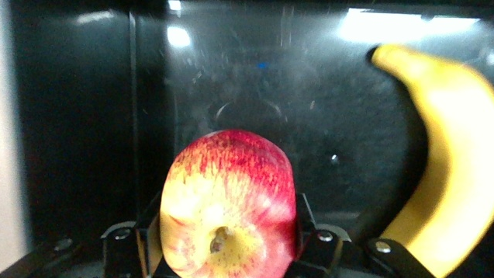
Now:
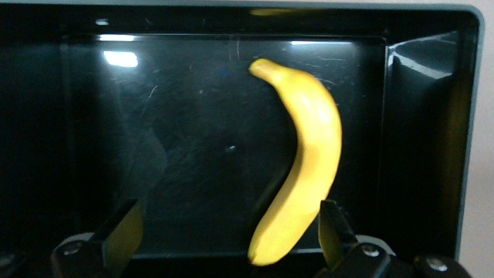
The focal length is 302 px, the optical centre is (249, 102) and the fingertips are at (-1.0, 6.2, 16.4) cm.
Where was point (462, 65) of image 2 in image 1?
out of view
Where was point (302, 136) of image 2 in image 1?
[447, 153]
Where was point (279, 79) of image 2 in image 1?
[418, 71]
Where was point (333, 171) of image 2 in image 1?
out of view
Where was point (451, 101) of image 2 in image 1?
out of view
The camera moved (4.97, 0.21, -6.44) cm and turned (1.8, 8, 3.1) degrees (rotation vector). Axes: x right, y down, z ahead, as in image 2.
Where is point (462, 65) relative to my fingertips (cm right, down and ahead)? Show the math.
Same point in image 1: out of view, so can't triangulate
Depth by eye ≈ 20.2 cm
Right of the camera ≈ 14.4 cm
Down from the camera ≈ -2.5 cm
From the fingertips = (right, down, depth) - fingertips = (14.4, -2.5, 20.2) - (-1.0, 6.2, 16.4) = (15.4, -8.7, 3.8) cm
Between the fingers? no
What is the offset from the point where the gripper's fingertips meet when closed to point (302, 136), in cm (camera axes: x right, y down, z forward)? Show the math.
Same point in image 1: (447, 153)
Lens distortion: small
Without the rotation = (447, 153) rotated by (-1.8, -8, -3.1) degrees = (395, 150)
Parallax in x = 395 - 302 = 93 px
Pixels from centre = 395 - 249 = 146 px
Depth = (focal length × move right - pixels from centre × move ahead) / parallax = (302 × 4.97 - 146 × (-6.44)) / 93 = (1500.94 - (-940.24)) / 93 = 2441.18 / 93 = 26.2 cm
Right of the camera = (x - centre x) × depth / focal length = (302 - 249) × 26.2 / 302 = 4.6 cm
Down from the camera = (y - centre y) × depth / focal length = (136 - 102) × 26.2 / 302 = 2.9 cm
From the fingertips = (right, down, depth) - fingertips = (4.6, 2.9, 26.2) - (-1.0, 6.2, 16.4) = (5.6, -3.3, 9.8) cm
Between the fingers? no
